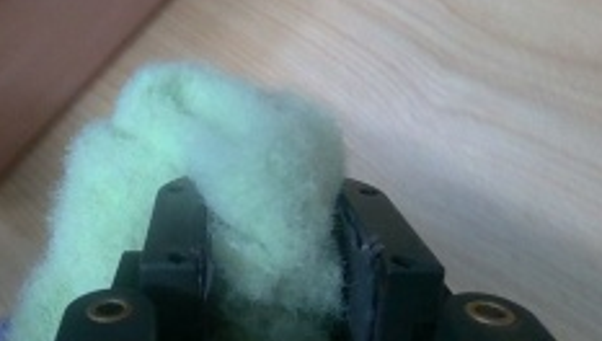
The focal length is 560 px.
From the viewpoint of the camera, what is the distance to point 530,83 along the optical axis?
0.20m

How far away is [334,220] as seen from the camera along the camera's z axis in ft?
0.30

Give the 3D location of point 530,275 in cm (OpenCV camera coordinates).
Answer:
(6.6, 3.1, 17.4)

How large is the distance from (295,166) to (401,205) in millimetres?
110

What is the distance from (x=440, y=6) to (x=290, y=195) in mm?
160

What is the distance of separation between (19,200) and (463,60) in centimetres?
19.2

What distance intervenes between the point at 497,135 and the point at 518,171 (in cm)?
1.4

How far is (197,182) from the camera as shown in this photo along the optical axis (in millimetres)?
92

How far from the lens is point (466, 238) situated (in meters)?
0.18

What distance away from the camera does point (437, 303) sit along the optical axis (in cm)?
7.6

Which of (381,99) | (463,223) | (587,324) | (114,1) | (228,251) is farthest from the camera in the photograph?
(114,1)

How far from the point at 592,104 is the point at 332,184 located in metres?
0.13

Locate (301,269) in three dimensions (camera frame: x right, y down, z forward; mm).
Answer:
(0, 15, 85)

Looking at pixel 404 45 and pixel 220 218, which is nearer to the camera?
pixel 220 218

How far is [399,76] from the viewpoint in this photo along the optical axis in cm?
21.5

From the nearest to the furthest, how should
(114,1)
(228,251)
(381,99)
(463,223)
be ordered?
(228,251)
(463,223)
(381,99)
(114,1)

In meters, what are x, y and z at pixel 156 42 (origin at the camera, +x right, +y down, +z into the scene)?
(-0.067, -0.059, 0.256)

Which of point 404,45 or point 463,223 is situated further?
point 404,45

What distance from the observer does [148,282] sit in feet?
0.23

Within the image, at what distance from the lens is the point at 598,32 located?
20.3 cm

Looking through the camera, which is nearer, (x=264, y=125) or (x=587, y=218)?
(x=264, y=125)

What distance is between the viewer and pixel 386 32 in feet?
0.74

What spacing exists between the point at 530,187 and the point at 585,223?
0.058ft
